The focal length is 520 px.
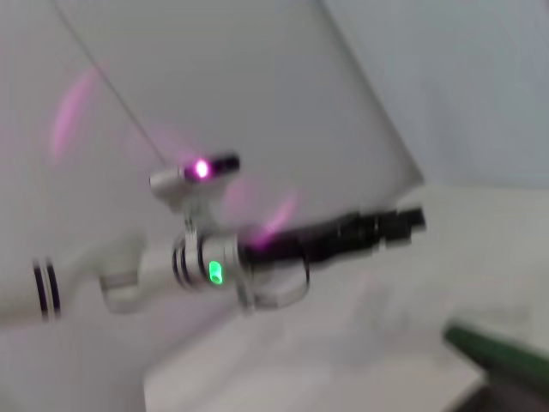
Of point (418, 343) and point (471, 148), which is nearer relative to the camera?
point (418, 343)

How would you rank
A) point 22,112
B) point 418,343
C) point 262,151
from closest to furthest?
point 418,343
point 22,112
point 262,151

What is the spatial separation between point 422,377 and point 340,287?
0.233m

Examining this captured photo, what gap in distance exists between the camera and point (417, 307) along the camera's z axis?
0.548 m

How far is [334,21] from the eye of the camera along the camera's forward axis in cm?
77.0

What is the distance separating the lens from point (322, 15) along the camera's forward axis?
0.763 m

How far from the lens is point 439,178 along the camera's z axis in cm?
79.8

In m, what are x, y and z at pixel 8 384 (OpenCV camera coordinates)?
(-0.345, 0.225, 0.664)

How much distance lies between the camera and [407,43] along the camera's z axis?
67.9 cm

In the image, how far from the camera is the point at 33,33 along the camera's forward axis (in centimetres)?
63.1

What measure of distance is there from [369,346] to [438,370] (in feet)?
0.313

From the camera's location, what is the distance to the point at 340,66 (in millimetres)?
782

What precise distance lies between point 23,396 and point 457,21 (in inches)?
27.62

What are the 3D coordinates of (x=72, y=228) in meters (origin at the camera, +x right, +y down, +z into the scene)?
(-0.267, 0.027, 0.672)

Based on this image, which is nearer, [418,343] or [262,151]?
[418,343]

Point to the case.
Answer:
[497,359]

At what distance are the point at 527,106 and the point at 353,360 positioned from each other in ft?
1.105

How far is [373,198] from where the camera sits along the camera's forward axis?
82.9 cm
